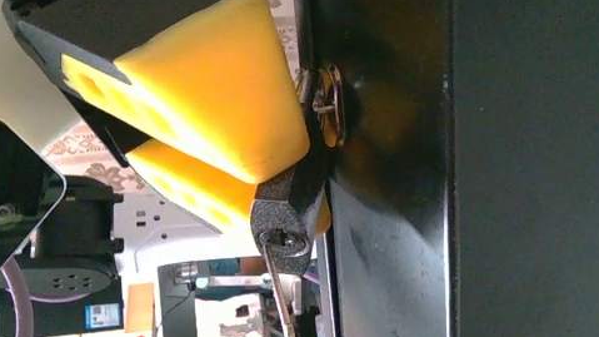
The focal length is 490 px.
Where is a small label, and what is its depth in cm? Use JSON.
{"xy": [104, 315], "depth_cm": 99.6}
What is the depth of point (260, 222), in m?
0.10
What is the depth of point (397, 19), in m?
0.09
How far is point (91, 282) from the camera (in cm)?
41.8
